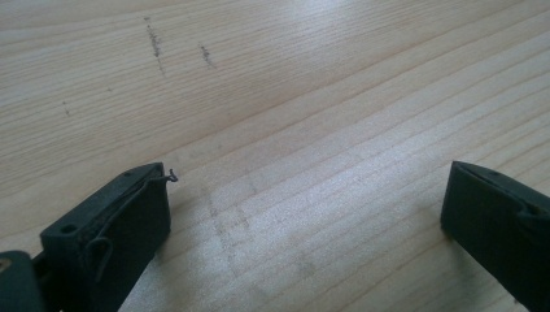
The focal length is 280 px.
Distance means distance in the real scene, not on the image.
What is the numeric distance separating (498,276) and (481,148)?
64 millimetres

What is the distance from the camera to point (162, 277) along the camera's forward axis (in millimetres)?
92

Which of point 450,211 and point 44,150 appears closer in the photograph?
point 450,211

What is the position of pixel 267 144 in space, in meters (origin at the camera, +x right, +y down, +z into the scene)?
(-0.003, -0.004, 0.112)

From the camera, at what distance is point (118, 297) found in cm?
6.6

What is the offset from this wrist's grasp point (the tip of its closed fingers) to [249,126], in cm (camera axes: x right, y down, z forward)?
(-2.0, -2.0, 0.2)

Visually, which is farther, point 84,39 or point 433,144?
point 84,39

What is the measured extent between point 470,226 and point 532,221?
0.049 ft

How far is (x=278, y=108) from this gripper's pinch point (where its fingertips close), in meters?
0.030

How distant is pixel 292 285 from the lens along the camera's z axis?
9.0 cm

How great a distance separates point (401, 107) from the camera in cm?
12.0

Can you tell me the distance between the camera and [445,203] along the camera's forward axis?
0.306 ft

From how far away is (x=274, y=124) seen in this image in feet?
0.382

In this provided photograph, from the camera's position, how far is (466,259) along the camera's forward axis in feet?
0.307

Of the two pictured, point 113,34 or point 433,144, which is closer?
point 433,144

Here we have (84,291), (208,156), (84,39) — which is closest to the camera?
(84,291)

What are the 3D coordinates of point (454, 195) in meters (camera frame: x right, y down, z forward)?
(0.050, 0.011, 0.079)

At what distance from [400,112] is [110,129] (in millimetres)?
122

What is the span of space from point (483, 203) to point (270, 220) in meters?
0.062

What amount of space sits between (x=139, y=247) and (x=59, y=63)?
4.43 inches

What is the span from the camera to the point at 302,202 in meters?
0.102

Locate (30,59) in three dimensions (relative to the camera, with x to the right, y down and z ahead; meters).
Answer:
(-0.117, -0.046, 0.133)

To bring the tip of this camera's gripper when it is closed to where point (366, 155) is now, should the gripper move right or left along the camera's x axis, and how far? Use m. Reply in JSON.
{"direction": "right", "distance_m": 0.026}

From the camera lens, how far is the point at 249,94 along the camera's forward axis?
0.403 ft

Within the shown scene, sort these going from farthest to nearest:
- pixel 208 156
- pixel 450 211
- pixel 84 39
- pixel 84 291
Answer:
pixel 84 39 > pixel 208 156 > pixel 450 211 > pixel 84 291

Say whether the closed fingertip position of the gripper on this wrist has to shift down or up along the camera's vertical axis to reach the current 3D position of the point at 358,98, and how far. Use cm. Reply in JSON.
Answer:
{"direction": "up", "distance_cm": 3.3}

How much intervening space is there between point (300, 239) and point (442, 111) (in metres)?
0.083
